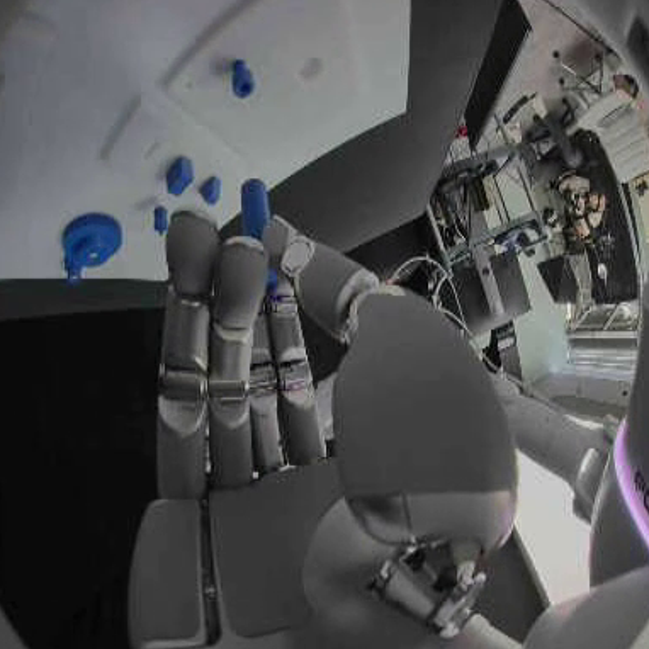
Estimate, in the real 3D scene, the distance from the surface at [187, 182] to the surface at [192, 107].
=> I'd say 0.05 metres.
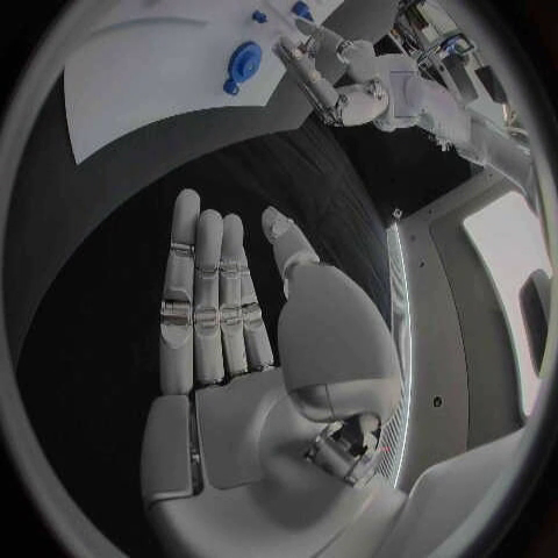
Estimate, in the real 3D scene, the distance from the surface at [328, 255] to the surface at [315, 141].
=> I'd say 1.27 metres.
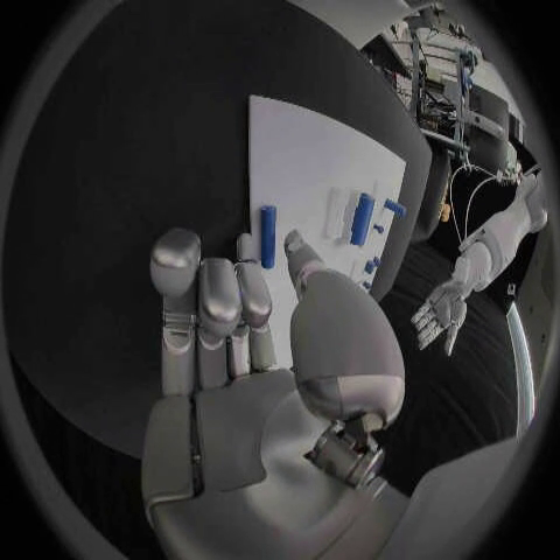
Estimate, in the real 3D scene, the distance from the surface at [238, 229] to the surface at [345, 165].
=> I'd say 0.16 metres.
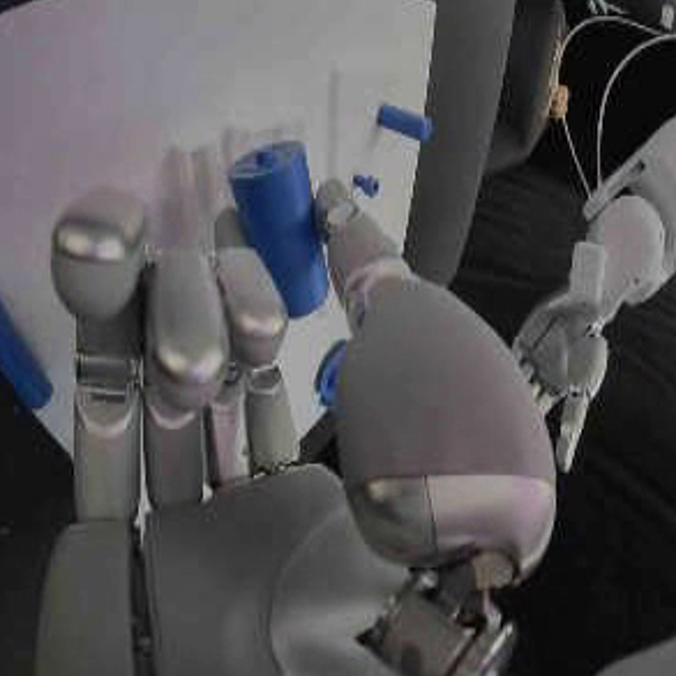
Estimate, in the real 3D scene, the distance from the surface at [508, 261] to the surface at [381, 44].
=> I'd say 1.59 metres.
